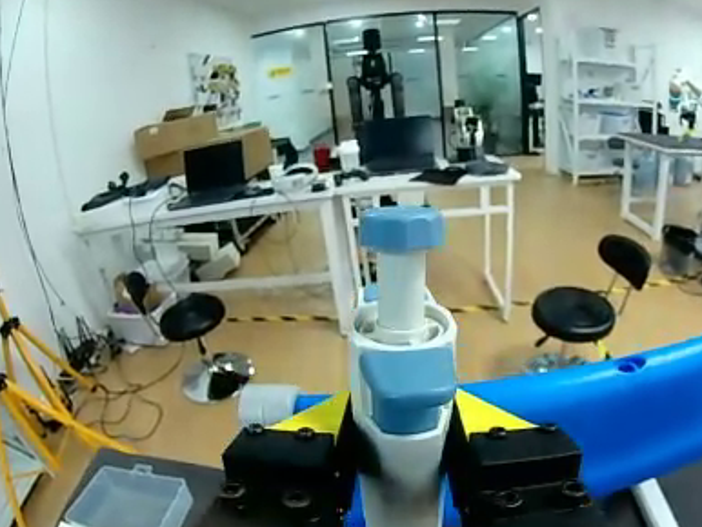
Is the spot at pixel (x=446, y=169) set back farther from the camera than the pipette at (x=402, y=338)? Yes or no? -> yes
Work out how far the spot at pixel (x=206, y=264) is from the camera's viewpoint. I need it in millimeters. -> 2681 mm or so.
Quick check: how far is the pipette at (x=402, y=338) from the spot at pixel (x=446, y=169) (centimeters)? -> Somewhere around 169.8 cm.
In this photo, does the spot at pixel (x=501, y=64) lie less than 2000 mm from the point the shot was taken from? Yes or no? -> no
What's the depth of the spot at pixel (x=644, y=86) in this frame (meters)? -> Roughly 3.228 m.
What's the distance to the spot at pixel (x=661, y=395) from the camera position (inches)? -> That's 4.5 in.
